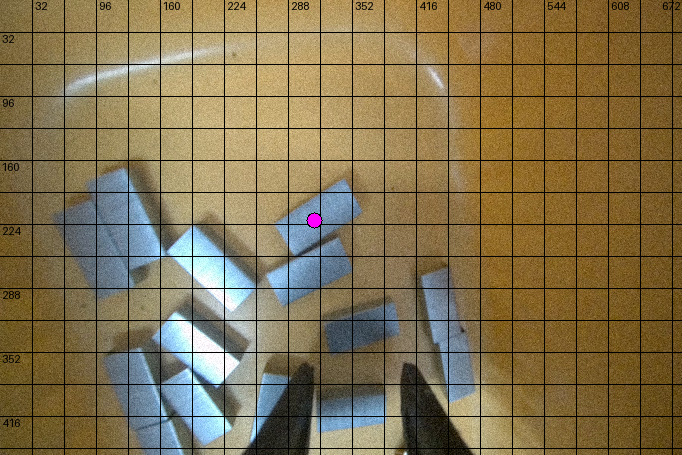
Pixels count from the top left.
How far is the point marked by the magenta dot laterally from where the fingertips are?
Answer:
12 millimetres left.
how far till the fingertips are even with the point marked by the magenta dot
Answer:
17 millimetres.
